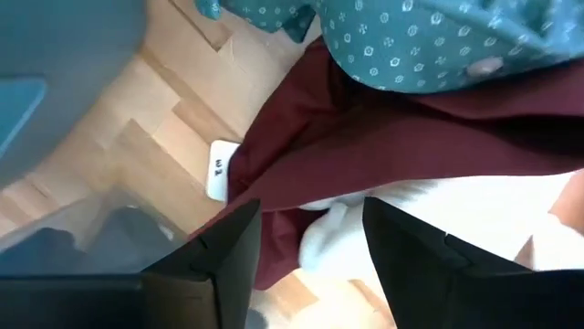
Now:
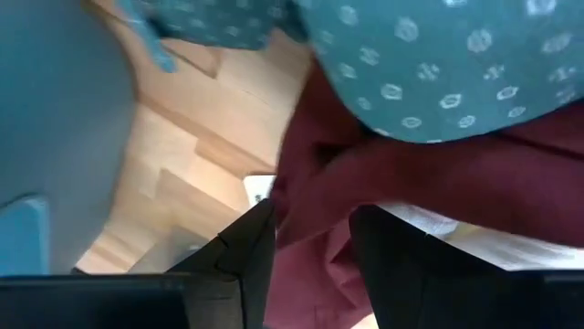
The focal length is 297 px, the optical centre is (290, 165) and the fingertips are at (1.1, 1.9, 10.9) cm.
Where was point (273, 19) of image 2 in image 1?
[289, 14]
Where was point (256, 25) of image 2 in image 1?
[278, 13]
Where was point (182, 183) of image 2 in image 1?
[146, 138]
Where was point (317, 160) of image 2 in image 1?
[285, 137]
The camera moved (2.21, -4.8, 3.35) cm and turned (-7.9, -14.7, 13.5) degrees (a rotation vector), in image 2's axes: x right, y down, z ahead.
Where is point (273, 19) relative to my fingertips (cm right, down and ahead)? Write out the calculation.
In image 1: (289, 14)
Lens distortion: small
With the camera's turn undone = (289, 14) rotated by (7.9, 14.7, -13.5) degrees = (325, -49)
Shift in y = -49 - 19 = -68 px
Pixels from centre = -49 - 165 = -214 px
Depth = (focal length × move down - pixels from centre × move ahead) / shift = (297 × (-4.8) - (-214) × 3.35) / (-68) = (-1425.6 - (-716.9)) / (-68) = -708.7 / (-68) = 10.4 cm
Right of the camera = (x - centre x) × depth / focal length = (273 - 290) × 10.4 / 297 = -0.6 cm
Down from the camera = (y - centre y) × depth / focal length = (19 - 165) × 10.4 / 297 = -5.1 cm
From the fingertips = (right, down, depth) - fingertips = (-0.6, -5.1, 10.4) - (1.1, 1.9, 10.9) = (-1.7, -7.0, -0.5) cm
Between the fingers? no
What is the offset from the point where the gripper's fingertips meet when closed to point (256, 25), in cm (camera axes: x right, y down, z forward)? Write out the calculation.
In image 1: (278, 13)
Lens distortion: small
With the camera's turn undone = (278, 13) rotated by (7.9, 14.7, -13.5) degrees = (313, -46)
Shift in y = -46 - 25 = -71 px
Pixels from centre = -46 - 165 = -211 px
Depth = (focal length × move down - pixels from centre × move ahead) / shift = (297 × (-4.8) - (-211) × 3.35) / (-71) = (-1425.6 - (-706.85)) / (-71) = -718.75 / (-71) = 10.1 cm
Right of the camera = (x - centre x) × depth / focal length = (256 - 290) × 10.1 / 297 = -1.2 cm
Down from the camera = (y - centre y) × depth / focal length = (25 - 165) × 10.1 / 297 = -4.8 cm
From the fingertips = (right, down, depth) - fingertips = (-1.2, -4.8, 10.1) - (1.1, 1.9, 10.9) = (-2.3, -6.7, -0.8) cm
Between the fingers? no
